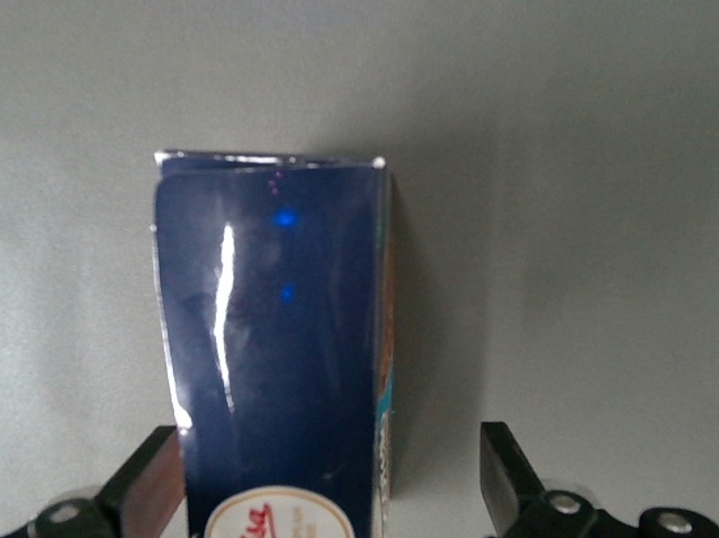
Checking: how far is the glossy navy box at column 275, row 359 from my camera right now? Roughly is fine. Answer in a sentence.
The picture puts the glossy navy box at column 275, row 359 at a depth of 92 millimeters.

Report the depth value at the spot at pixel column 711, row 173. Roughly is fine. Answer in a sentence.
Relative to the camera, the spot at pixel column 711, row 173 sits at a depth of 196 millimeters.

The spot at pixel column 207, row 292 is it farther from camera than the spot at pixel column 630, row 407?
no

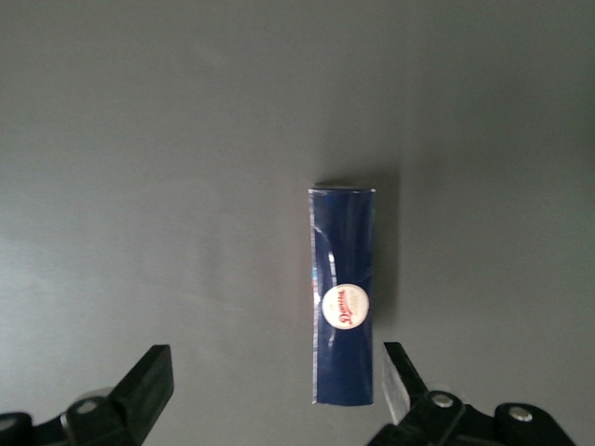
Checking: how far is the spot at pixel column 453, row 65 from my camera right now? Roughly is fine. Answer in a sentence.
The picture puts the spot at pixel column 453, row 65 at a depth of 323 millimeters.

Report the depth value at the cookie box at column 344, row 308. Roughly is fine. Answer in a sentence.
Relative to the camera, the cookie box at column 344, row 308 sits at a depth of 233 millimeters.

